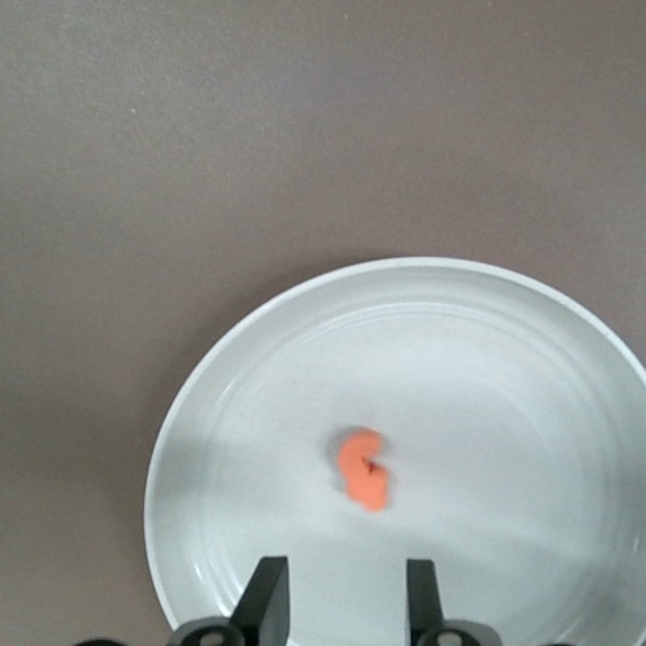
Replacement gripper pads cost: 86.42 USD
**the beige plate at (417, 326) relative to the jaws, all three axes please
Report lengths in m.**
Right by 0.022 m, up by 0.070 m, forward by 0.070 m

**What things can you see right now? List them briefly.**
I can see a plate, a small orange object, a plain brownish-grey surface and my two dark gripper fingers.

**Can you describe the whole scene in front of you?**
A pale, round plate rests on a plain brownish-grey surface, with part of it cut off by the edge of the view. A small, curved orange piece lies on the plate, and the dark fingers of my gripper reach in from the bottom.

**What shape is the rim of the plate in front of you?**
Round

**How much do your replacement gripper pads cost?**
The replacement gripper pads cost 86.42 USD.

